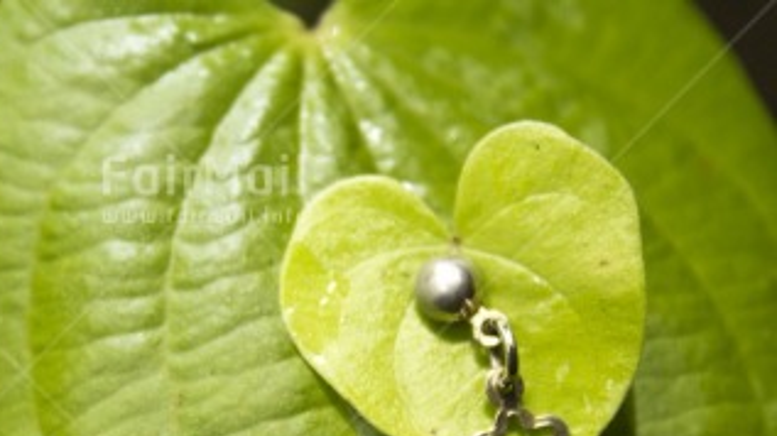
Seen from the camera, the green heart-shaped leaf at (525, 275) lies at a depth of 0.210 metres.
